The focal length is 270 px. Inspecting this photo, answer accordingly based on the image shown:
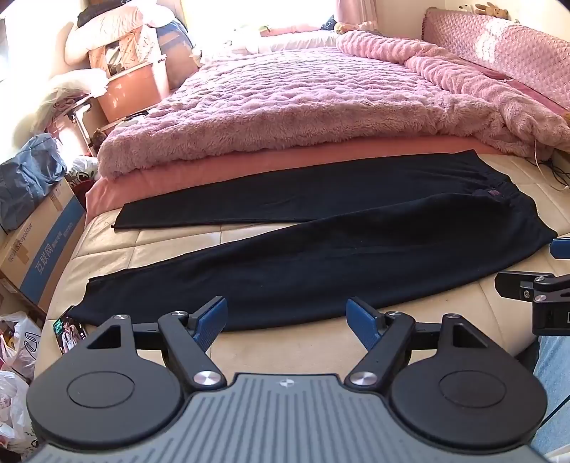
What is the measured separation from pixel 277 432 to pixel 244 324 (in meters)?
0.315

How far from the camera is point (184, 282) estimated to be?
0.409 metres

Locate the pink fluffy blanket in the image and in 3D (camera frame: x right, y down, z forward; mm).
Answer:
(303,106), at (36, -313, 587)

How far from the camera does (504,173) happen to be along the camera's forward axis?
47.7 cm

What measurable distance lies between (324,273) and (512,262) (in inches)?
13.15

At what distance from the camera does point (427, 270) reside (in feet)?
1.185

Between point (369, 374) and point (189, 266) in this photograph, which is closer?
point (369, 374)

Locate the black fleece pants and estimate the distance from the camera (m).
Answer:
(320, 249), 0.420 m

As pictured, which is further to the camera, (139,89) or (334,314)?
(139,89)

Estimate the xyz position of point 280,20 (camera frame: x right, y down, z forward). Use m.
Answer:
(-0.067, -2.022, 1.890)

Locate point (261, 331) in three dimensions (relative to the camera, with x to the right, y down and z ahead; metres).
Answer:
(-0.035, 0.126, 0.341)

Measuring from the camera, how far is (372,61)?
128.1 cm

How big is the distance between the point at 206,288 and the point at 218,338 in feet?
0.287

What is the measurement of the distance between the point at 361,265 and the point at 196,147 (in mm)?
472

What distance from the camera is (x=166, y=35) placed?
1564 mm

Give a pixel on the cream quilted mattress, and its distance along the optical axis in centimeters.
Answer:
[285, 342], 32.8 centimeters

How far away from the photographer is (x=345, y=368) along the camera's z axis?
292 mm

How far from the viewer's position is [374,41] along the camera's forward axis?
1.308m

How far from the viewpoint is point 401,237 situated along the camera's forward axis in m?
0.410

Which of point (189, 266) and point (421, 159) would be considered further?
point (421, 159)
